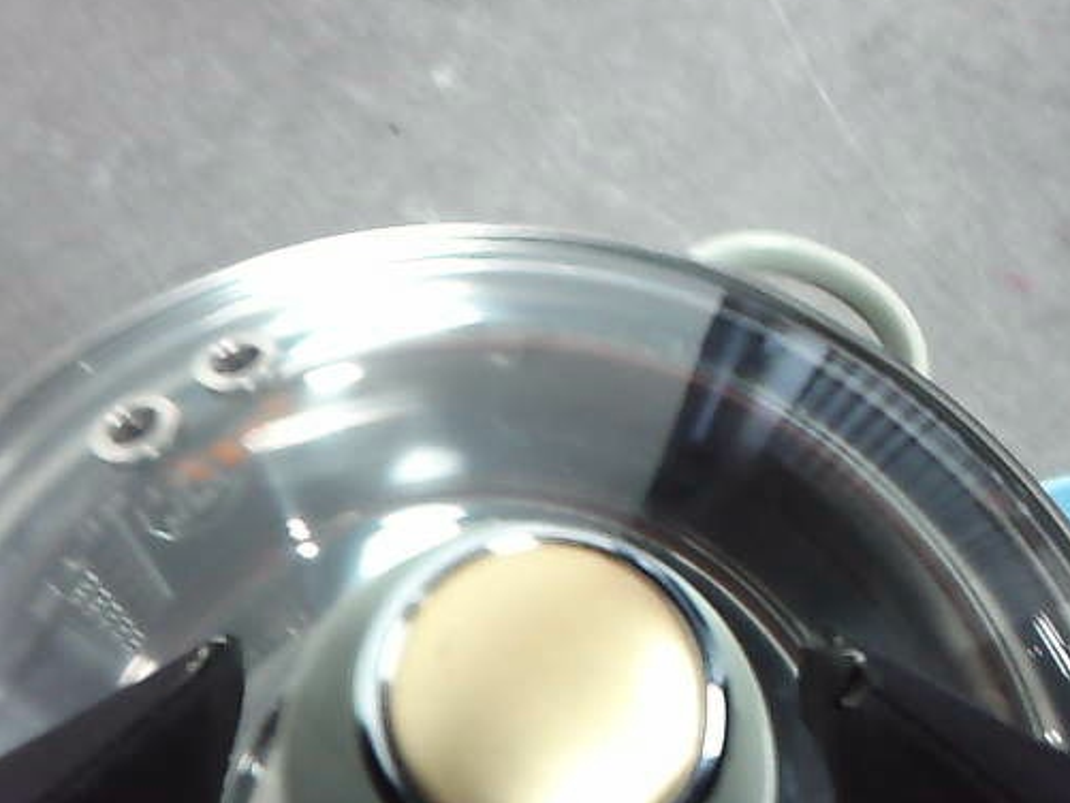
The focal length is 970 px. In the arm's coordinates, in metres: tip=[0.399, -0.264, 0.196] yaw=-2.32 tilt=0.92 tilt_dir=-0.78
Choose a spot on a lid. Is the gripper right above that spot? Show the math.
Lid: at (411, 462)
Spot straight below the gripper: (523, 660)
Gap right in the picture ≈ -0.025 m
Gap up in the picture ≈ 0.083 m
Picture right, in the arm's axes = (cos(yaw), sin(yaw)) = (cos(-2.32), sin(-2.32)) = (-0.681, -0.732)
Picture up, in the arm's axes = (-sin(yaw), cos(yaw)) = (0.732, -0.681)
Move = gap right · picture right + gap up · picture up = -0.025 · (-0.681, -0.732) + 0.083 · (0.732, -0.681) = (0.078, -0.038) m
New position = tip + move = (0.399, -0.264) + (0.078, -0.038) = (0.477, -0.302) m
Distance to move = √(0.078² + (-0.038)²) = 0.087 m
Lined up (within 0.02 m)? 0.087 ≥ 0.02, so no
